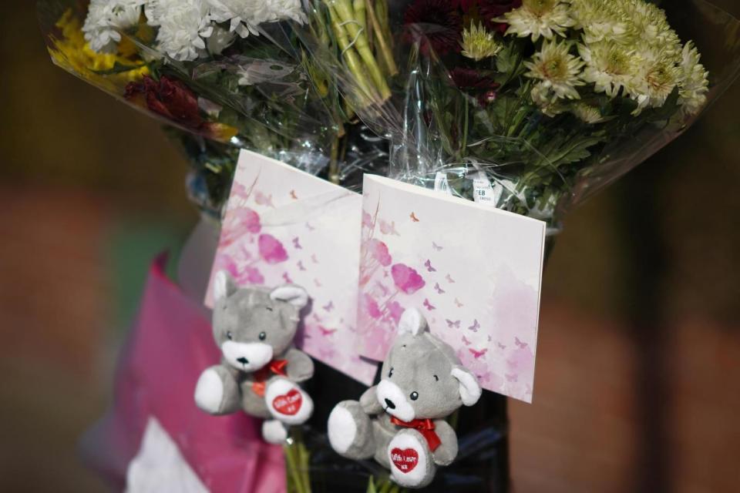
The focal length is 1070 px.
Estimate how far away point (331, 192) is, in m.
0.878
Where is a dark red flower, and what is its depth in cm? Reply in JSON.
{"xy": [176, 105], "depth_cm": 87.9}
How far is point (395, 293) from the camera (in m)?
0.849
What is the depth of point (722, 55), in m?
0.840
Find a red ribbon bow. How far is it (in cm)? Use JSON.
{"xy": [422, 429], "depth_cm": 82.6}
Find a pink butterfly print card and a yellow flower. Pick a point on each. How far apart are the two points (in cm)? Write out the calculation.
Pink butterfly print card: at (298, 250), depth ~ 90.8 cm
Yellow flower: at (92, 60), depth ~ 90.6 cm
Offset across the image ~ 23.8 cm
Depth offset = 90.8 - 90.6 = 0.2 cm
Total distance = sqrt(offset across the image**2 + depth offset**2) = sqrt(23.8**2 + 0.2**2) = 23.8 cm
